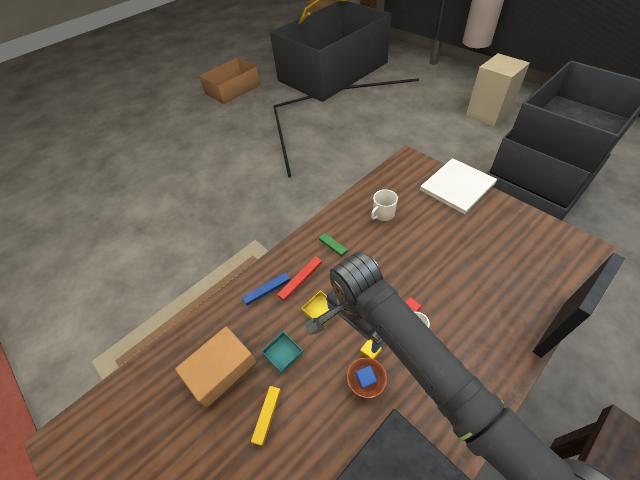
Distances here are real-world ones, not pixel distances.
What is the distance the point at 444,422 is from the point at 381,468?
0.741 ft

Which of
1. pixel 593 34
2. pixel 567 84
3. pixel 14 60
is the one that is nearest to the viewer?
pixel 567 84

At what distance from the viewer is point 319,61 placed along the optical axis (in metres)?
3.276

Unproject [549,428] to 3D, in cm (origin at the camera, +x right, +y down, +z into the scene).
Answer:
(108.5, 89.1, 168.5)

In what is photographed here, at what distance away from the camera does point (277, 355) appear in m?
1.189

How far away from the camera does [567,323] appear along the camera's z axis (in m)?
0.966

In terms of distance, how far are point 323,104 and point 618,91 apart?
7.586 ft

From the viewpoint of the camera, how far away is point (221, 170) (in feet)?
9.943

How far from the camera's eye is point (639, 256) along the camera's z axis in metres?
2.234

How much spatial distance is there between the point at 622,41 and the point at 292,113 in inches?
106.05

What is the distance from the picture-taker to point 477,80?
3016 millimetres

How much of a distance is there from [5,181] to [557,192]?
14.131 feet

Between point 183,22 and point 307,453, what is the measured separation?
5943 mm

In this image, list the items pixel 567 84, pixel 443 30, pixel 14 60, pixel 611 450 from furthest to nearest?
pixel 14 60, pixel 443 30, pixel 567 84, pixel 611 450

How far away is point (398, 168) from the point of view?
5.684ft

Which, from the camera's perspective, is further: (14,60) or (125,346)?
(14,60)

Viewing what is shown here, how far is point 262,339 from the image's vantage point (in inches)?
48.48

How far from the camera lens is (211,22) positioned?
510.3cm

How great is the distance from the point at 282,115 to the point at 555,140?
2.362 metres

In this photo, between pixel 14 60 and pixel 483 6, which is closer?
pixel 483 6

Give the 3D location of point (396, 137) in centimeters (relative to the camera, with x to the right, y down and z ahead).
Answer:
(67.7, -90.7, 315.2)

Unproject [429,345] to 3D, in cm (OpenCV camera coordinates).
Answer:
(15.4, 14.8, 50.1)
